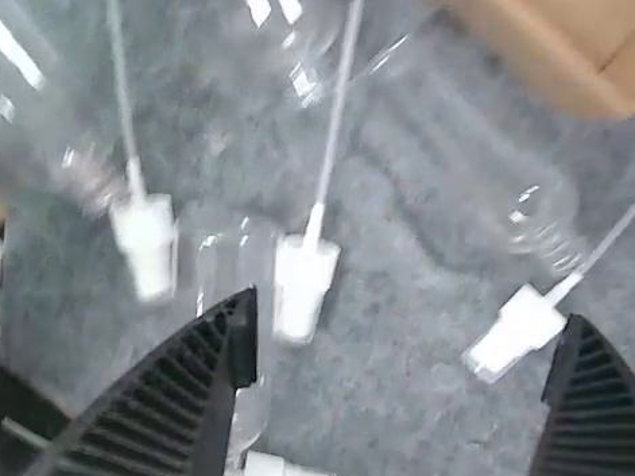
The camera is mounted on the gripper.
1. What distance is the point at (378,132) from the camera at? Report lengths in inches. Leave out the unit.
9.8
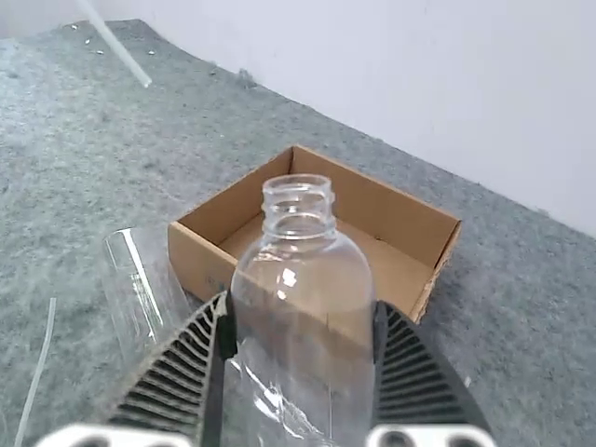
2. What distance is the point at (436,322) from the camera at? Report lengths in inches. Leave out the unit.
13.2
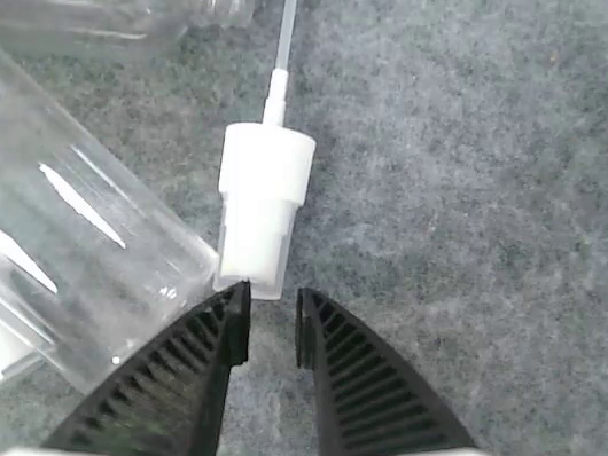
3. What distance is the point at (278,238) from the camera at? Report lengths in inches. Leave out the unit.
5.1
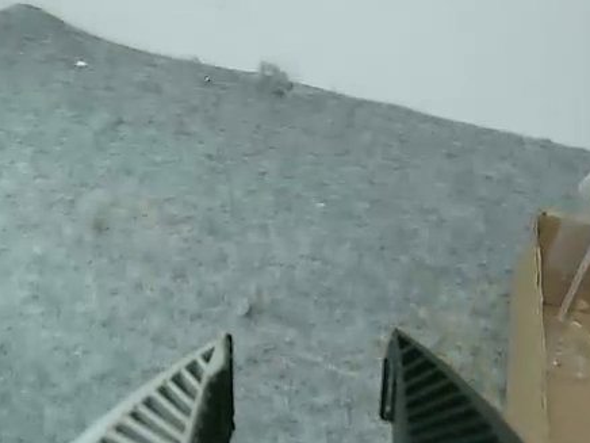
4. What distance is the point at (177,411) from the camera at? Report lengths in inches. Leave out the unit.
4.2
